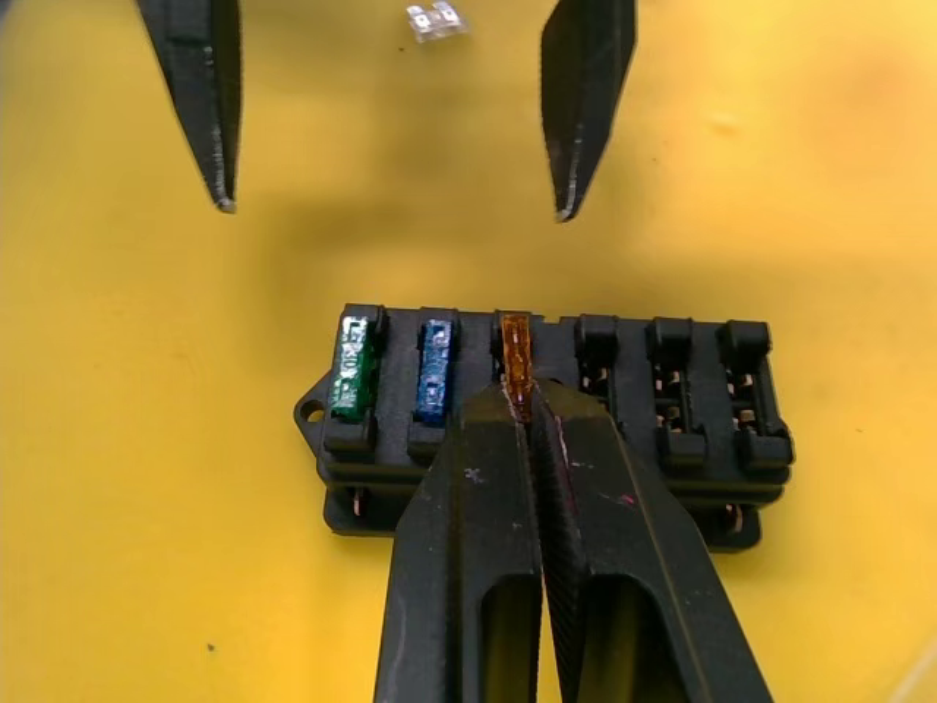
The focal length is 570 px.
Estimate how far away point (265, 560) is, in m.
0.12
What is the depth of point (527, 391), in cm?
10.1
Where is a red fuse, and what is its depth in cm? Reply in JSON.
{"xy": [516, 330], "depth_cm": 11.6}
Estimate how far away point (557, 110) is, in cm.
13.3
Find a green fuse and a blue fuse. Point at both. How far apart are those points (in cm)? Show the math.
Green fuse: at (349, 402), depth ≈ 11.0 cm
Blue fuse: at (437, 330), depth ≈ 12.0 cm
Gap in the image plane ≈ 2.2 cm
Depth gap = 12.0 − 11.0 = 1.0 cm
Distance = √(gap in the image plane² + depth gap²) = √(2.2² + 1.0²) = 2.4 cm
